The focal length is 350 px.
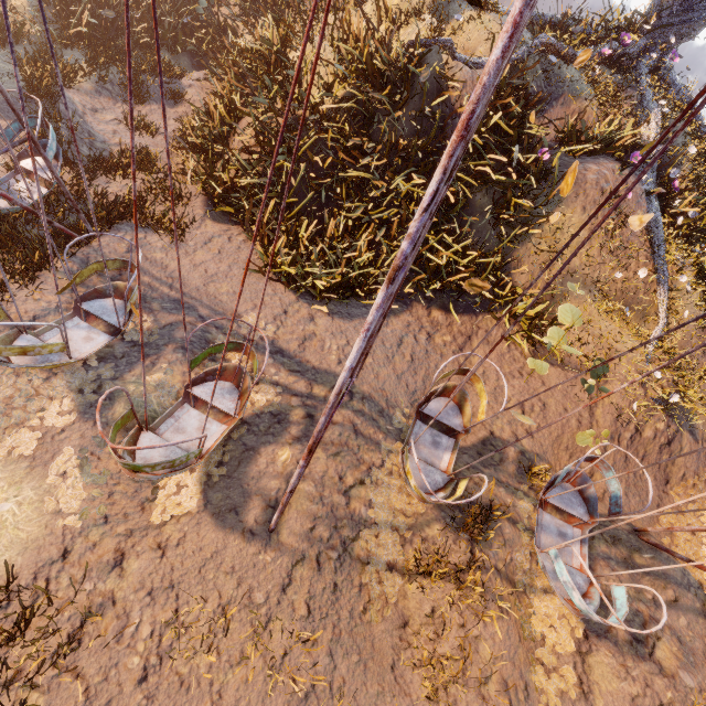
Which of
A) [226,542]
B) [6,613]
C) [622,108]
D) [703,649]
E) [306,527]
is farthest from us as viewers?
[622,108]

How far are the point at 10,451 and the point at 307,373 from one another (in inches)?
174

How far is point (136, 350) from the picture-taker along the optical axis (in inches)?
248

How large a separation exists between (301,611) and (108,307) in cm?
564

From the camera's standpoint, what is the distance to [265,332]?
7.04m

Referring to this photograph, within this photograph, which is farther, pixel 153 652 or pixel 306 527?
pixel 306 527

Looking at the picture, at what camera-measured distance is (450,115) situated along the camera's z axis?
26.2ft

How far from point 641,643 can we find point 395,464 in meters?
4.36

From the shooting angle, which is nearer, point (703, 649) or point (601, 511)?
point (703, 649)

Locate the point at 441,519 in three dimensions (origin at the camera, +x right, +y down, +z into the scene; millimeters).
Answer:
(1497, 2798, 5949)

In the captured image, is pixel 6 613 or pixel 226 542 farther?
pixel 226 542

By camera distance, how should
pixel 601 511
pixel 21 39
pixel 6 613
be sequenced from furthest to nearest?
pixel 21 39 → pixel 601 511 → pixel 6 613

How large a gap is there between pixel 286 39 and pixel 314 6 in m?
11.2

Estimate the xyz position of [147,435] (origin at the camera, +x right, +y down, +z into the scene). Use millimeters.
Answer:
(-2809, 1122, 4820)

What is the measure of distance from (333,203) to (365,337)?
7566 millimetres

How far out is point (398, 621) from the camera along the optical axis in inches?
201

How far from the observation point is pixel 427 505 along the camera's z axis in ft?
20.1

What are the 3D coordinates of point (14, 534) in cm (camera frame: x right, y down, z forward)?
(-395, 212, 412)

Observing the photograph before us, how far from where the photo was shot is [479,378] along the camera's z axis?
20.2 ft

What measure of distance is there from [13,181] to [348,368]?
8910 mm

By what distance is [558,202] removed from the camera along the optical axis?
28.3 ft

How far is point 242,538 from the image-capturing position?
472 cm

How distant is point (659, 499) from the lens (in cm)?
791
